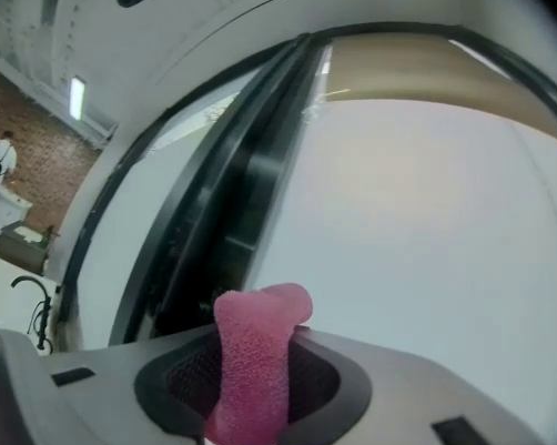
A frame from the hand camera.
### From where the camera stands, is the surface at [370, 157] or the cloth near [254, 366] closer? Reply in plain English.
The cloth near [254, 366], it seems.

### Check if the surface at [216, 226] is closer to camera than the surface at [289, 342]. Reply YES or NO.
NO.

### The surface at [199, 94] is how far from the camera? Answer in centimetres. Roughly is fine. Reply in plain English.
Maybe 122 centimetres.

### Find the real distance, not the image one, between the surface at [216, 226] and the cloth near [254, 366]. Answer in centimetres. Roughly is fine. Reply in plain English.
Around 18 centimetres.

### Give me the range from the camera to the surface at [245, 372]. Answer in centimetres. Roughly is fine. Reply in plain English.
Around 7 centimetres.

